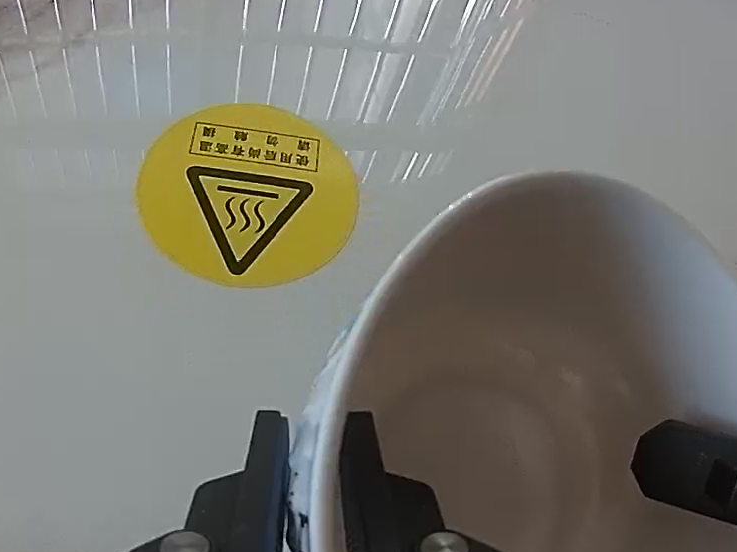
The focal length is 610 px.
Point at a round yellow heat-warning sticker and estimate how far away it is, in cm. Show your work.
Position in the image: (247, 195)
Endpoints: (136, 195), (357, 195)
Span in the image = 357 - 136 = 221 px
True span ≈ 10.0 cm
Distance from the camera = focal length × true span / span in the image = 610 × 10.0 / 221 = 27.6 cm
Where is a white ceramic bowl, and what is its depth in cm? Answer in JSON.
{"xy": [556, 316], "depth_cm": 13.6}
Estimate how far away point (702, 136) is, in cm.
35.3
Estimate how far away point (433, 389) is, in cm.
13.9
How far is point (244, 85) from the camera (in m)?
0.300
